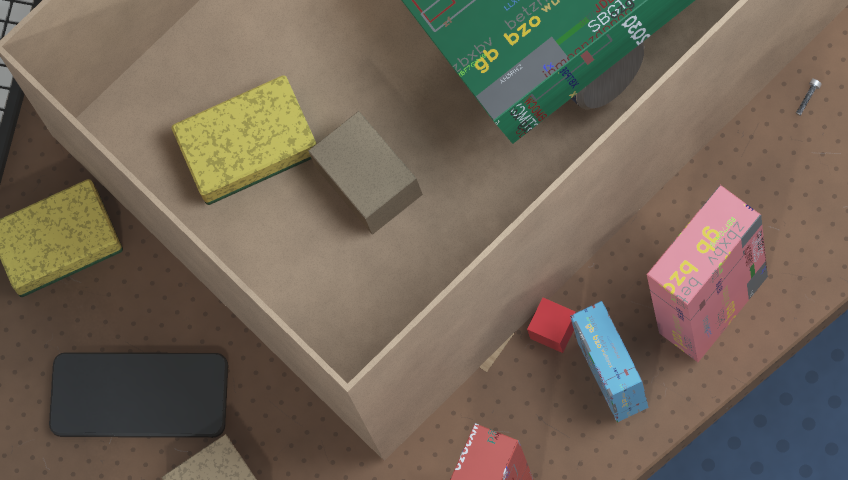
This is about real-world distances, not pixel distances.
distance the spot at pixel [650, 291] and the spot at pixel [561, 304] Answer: 0.5 feet
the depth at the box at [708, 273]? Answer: 9.6 feet
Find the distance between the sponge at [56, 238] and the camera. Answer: 10.3 feet
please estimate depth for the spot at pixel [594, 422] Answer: 10.1 feet
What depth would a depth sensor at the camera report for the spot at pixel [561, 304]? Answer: 10.2 feet
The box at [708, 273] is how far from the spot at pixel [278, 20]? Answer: 1.6 feet
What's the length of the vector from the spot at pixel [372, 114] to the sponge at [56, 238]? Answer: 0.9 feet
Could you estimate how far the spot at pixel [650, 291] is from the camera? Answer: 9.8 feet
